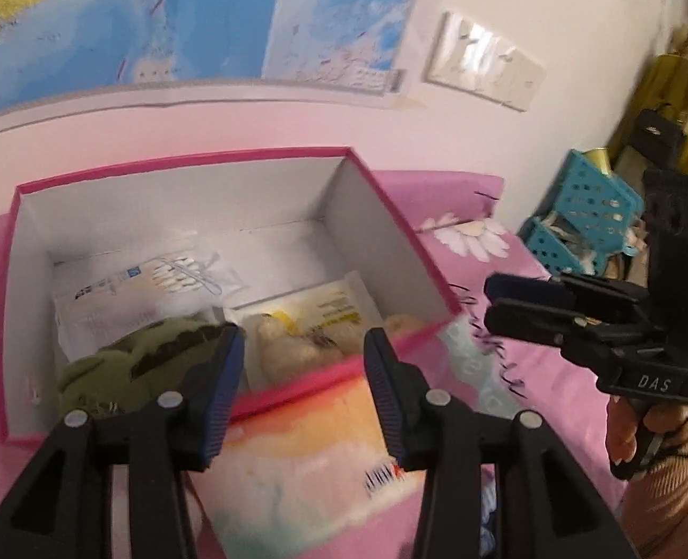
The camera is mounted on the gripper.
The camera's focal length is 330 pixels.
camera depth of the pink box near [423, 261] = 23cm
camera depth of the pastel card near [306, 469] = 15cm
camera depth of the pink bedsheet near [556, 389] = 31cm
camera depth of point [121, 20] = 13cm
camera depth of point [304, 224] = 33cm
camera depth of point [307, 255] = 31cm
